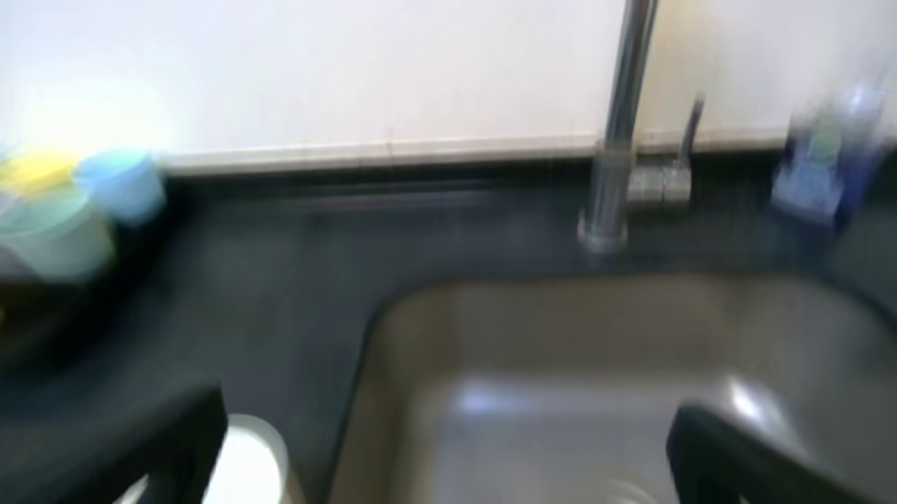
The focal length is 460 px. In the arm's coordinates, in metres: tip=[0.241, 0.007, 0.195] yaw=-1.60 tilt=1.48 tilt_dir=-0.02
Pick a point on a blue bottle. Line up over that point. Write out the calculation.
Blue bottle: pixel (830, 151)
Spot straight below the gripper: below the image
Gap right in the image ≈ 0.269 m
Gap up in the image ≈ 0.283 m
Image right, in the arm's axes = (cos(yaw), sin(yaw)) = (cos(-1.60), sin(-1.60)) = (-0.029, -1.000)
Image up, in the arm's axes = (-sin(yaw), cos(yaw)) = (1.000, -0.029)
Move = gap right * image right + gap up * image up = 0.269 * (-0.029, -1.000) + 0.283 * (1.000, -0.029) = (0.275, -0.277) m
New position = tip + move = (0.241, 0.007) + (0.275, -0.277) = (0.516, -0.270) m
Length of the move = sqrt(0.275^2 + (-0.277)^2) = 0.390 m
Lined up before the move (within 0.02 m)? 0.390 >= 0.02, so no
